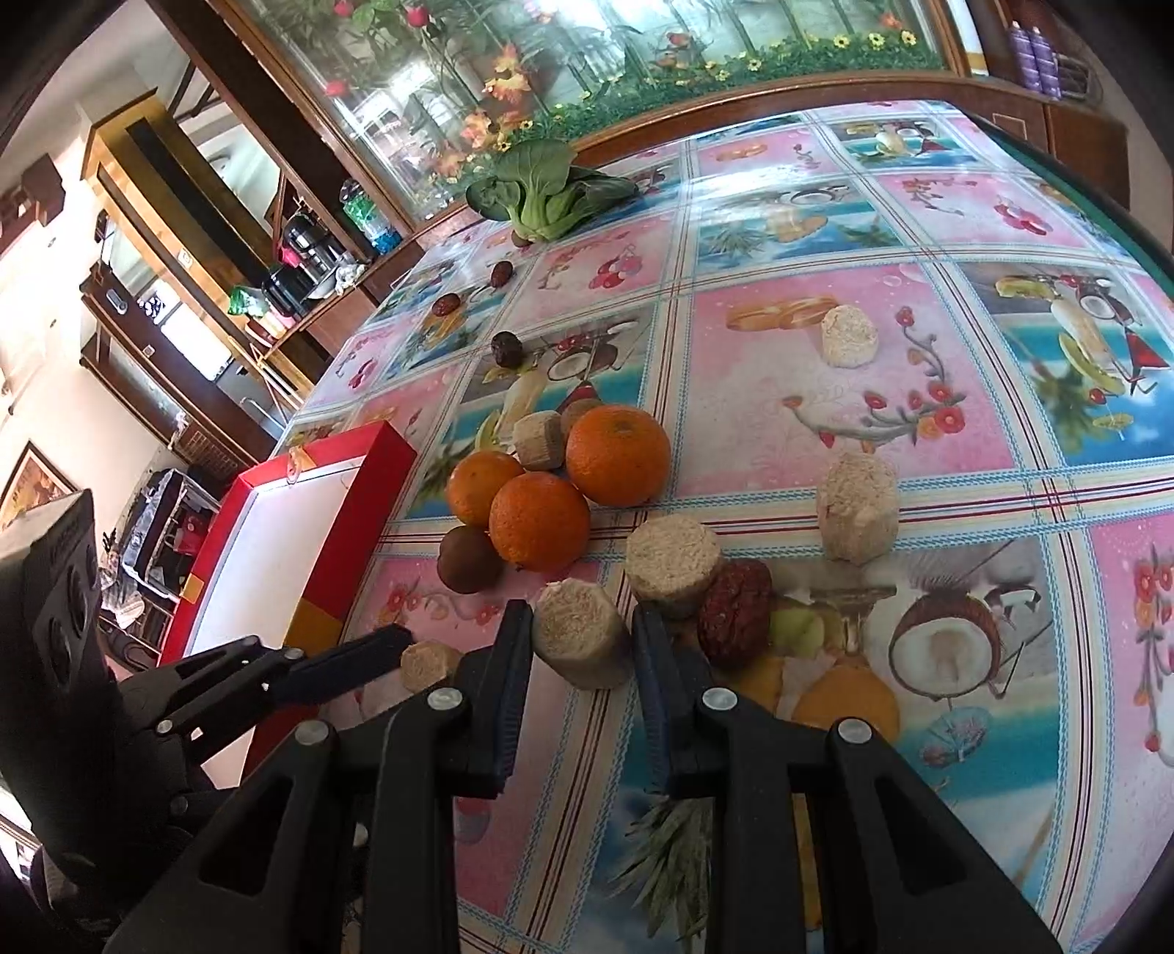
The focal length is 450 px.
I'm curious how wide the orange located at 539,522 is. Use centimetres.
I'd say 3.3 cm.
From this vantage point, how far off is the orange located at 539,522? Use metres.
Close to 0.139 m.
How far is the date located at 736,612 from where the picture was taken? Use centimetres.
It's about 10.7 cm away.
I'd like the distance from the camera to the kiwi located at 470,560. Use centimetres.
I'd say 15.7 cm.
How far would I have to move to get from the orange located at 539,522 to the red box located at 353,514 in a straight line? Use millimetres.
Around 126 mm, point to point.
